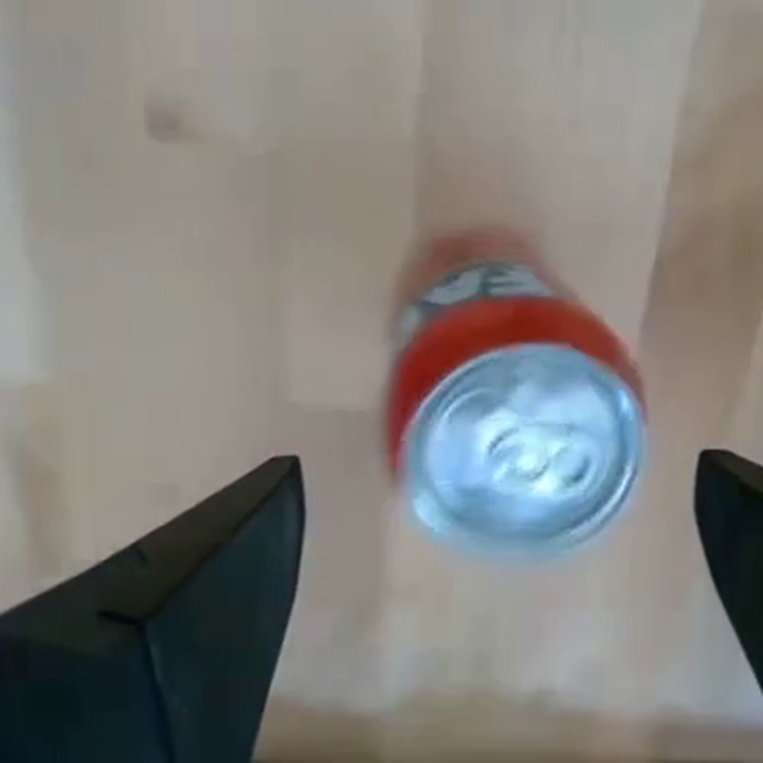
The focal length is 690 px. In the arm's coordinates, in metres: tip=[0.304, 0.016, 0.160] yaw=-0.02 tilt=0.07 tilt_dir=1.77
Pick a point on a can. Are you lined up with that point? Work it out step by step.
Can: pixel (516, 405)
Where the gripper would land: (482, 406)
Offset right in the picture ≈ 0.007 m
Offset up in the picture ≈ 0.000 m
Picture right, in the arm's axes = (cos(yaw), sin(yaw)) = (cos(-0.02), sin(-0.02)) = (1.000, -0.020)
Picture up, in the arm's axes = (-sin(yaw), cos(yaw)) = (0.020, 1.000)
Move = offset right × picture right + offset up × picture up = 0.007 × (1.000, -0.020) + 0.000 × (0.020, 1.000) = (0.007, 0.000) m
Target = tip + move = (0.304, 0.016) + (0.007, 0.000) = (0.311, 0.016) m
Length of the move = √(0.007² + 0.000²) = 0.007 m
Lined up (within 0.02 m)? 0.007 < 0.02, so yes
